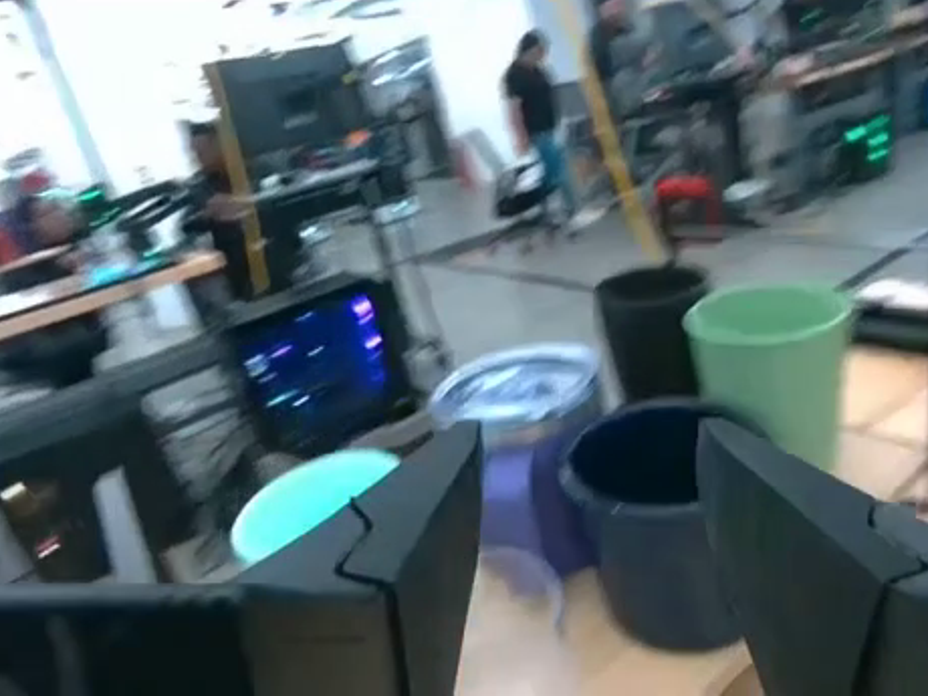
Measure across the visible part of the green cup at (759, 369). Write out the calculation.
True size ≈ 7.4 cm
Edges: (696, 362), (840, 379)
Size in the image = √((840 - 696)² + (379 - 362)²) = 145 px
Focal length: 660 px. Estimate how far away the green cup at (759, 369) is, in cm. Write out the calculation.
Depth = focal length · true size / size in the image = 660 · 7.4 / 145 = 33.7 cm
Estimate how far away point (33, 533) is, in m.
1.931
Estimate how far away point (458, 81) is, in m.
4.747
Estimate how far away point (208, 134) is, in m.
2.594
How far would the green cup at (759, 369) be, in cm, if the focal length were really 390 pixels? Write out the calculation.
Depth = focal length · true size / size in the image = 390 · 7.4 / 145 = 19.9 cm
